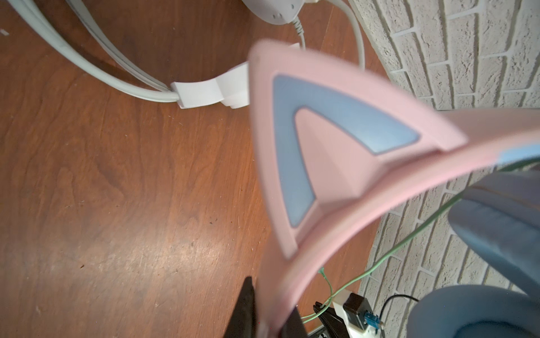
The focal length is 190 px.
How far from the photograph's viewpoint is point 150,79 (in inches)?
7.05

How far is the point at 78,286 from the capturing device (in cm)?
18.2

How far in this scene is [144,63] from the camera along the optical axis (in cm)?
17.6

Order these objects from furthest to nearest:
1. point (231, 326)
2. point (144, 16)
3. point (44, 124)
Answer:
point (144, 16) → point (44, 124) → point (231, 326)

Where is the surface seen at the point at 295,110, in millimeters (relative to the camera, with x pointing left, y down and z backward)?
(-8, -16, -51)

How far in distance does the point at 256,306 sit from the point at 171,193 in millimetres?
182

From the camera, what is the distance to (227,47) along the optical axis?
220mm

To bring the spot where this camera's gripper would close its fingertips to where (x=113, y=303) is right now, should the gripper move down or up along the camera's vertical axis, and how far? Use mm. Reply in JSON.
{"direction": "down", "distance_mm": 80}

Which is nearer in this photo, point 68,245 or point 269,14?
point 68,245

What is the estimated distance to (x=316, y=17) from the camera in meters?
0.300

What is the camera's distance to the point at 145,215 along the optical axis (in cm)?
20.6

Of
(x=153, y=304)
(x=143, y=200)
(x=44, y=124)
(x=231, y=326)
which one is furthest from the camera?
(x=153, y=304)

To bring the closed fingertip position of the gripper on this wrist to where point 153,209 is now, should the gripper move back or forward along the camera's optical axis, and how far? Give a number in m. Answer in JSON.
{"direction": "forward", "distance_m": 0.116}

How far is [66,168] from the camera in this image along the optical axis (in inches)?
6.29

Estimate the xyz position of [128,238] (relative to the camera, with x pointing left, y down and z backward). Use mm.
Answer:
(145, 64, -200)

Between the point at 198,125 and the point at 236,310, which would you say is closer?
the point at 236,310

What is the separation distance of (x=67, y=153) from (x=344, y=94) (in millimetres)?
216

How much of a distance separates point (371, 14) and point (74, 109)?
52.9 cm

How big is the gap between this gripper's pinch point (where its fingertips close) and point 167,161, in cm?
16.9

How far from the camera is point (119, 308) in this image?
0.209 meters

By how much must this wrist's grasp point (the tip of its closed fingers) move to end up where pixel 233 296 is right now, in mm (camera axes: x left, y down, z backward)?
(53, 141, -224)

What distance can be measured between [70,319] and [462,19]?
758 mm

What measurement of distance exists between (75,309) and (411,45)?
2.481 ft

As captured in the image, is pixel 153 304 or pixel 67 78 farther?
pixel 153 304

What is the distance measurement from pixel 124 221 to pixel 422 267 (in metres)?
0.917

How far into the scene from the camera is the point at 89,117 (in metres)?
0.161

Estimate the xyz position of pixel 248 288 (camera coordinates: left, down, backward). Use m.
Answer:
(0.007, 0.046, -0.082)
